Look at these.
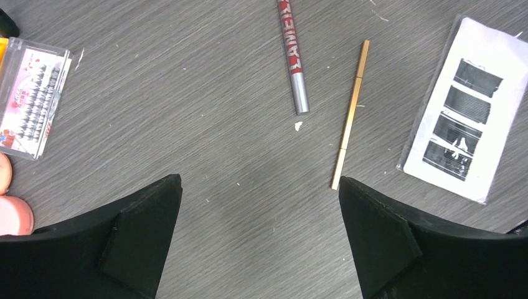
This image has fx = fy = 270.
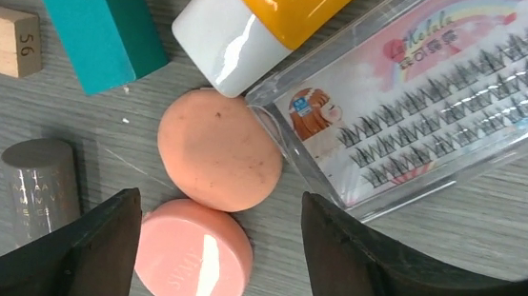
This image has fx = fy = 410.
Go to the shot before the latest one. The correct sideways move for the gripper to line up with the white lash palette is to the left.
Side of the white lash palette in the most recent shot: right.
